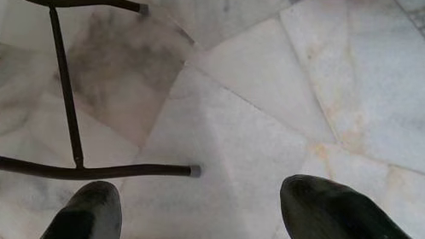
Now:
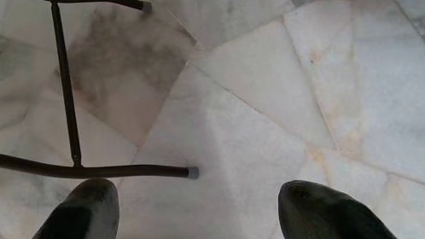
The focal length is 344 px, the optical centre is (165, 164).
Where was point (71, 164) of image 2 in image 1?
[73, 166]
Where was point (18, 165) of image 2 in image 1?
[21, 167]
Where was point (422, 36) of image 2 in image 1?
[419, 28]
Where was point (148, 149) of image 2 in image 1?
[150, 150]
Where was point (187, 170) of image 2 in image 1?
[189, 168]
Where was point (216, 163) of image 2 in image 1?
[218, 161]
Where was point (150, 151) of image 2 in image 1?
[152, 151]
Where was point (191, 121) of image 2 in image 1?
[191, 120]
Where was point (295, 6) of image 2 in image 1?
[291, 3]
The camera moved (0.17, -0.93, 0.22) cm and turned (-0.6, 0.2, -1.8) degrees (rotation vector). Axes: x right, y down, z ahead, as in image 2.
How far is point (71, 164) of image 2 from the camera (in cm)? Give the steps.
In image 1: (73, 166)
Lens distortion: small
Corrected for the turn = (73, 166) rotated by (0.6, -0.2, 1.8) degrees = (72, 159)
Shift in y = 159 - 164 = -5 px, too small to triangulate
Depth ≈ 79.3 cm
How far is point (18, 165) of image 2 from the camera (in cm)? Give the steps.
In image 1: (21, 167)
Lens distortion: small
Corrected for the turn = (21, 167) rotated by (0.6, -0.2, 1.8) degrees = (20, 159)
Shift in y = 159 - 165 = -6 px, too small to triangulate
Depth ≈ 54.5 cm
